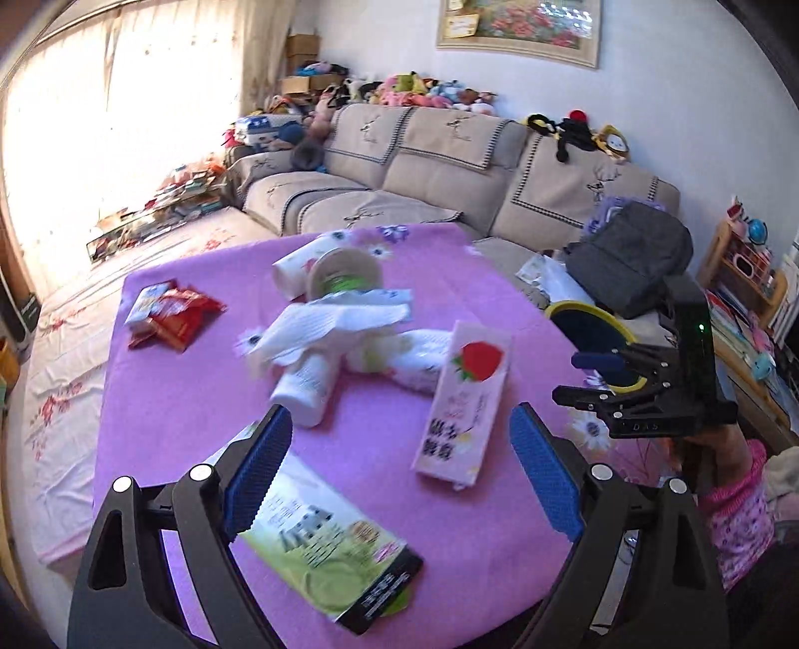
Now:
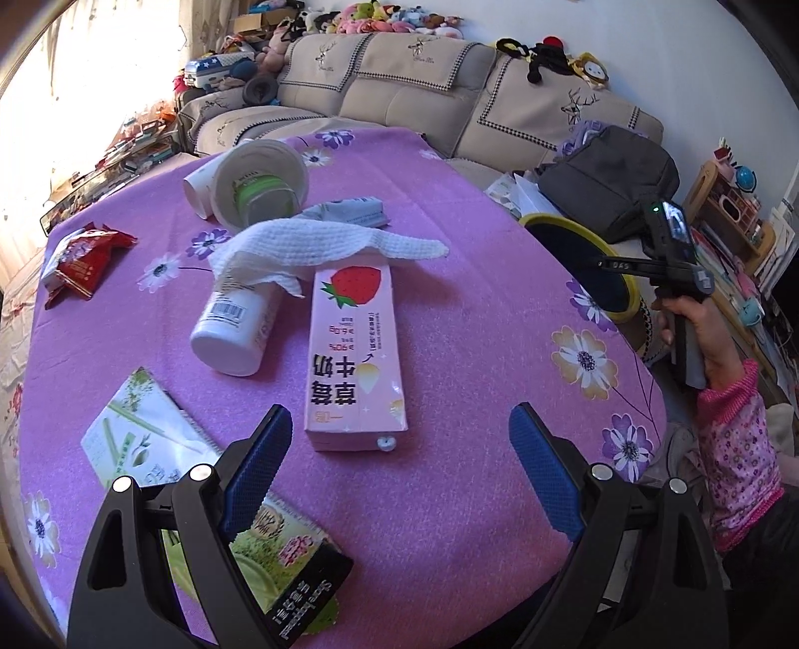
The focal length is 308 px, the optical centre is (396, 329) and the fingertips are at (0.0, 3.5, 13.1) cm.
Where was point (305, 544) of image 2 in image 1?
[393, 548]
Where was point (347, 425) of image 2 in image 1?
[440, 472]
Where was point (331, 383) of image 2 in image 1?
[439, 441]
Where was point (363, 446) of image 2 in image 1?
[442, 486]
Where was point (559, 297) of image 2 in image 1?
[575, 380]
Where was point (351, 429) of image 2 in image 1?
[441, 475]
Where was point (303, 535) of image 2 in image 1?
[392, 542]
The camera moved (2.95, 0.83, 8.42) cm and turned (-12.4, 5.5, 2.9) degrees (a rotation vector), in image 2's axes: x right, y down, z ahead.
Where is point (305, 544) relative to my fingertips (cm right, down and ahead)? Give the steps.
Match in image 1: (393, 548)
Lens distortion: too large to triangulate
Depth by eye: about 11.3 cm
Right of the camera: about -4.3 cm
Down from the camera: about 10.1 cm
From the fingertips = (right, down, depth) - fingertips = (-4.3, 10.1, 11.3) - (0.0, 3.5, 13.1) = (-4.3, 6.6, -1.8) cm
Between the fingers? no
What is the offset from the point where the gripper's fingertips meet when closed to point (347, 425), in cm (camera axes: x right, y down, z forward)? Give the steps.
Match in image 1: (440, 472)
Lens distortion: too large to triangulate
Depth by eye: about 13.6 cm
Right of the camera: about -2.3 cm
Down from the camera: about 4.5 cm
From the fingertips = (right, down, depth) - fingertips = (-2.3, 4.5, 13.6) - (0.0, 3.5, 13.1) = (-2.3, 1.0, 0.5) cm
Between the fingers? maybe
